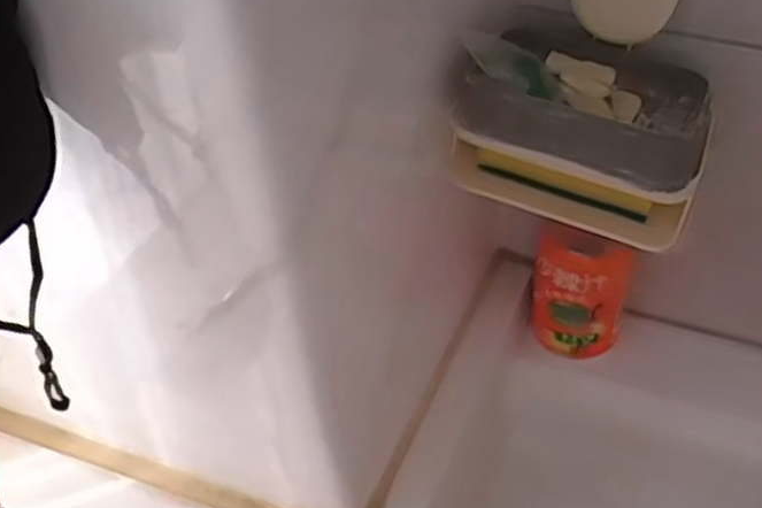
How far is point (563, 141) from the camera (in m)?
0.402
